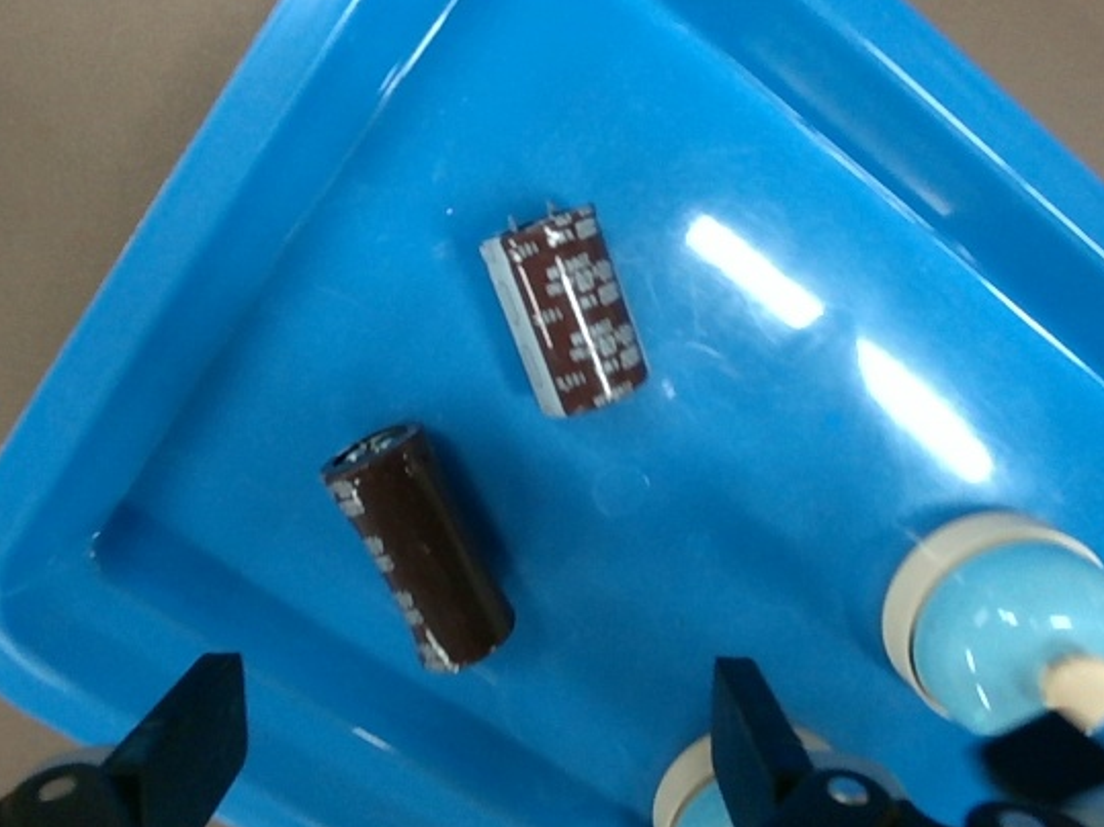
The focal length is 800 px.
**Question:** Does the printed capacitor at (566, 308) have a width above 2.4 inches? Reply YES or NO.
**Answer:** NO

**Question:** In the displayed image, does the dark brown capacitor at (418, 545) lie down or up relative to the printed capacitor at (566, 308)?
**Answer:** down

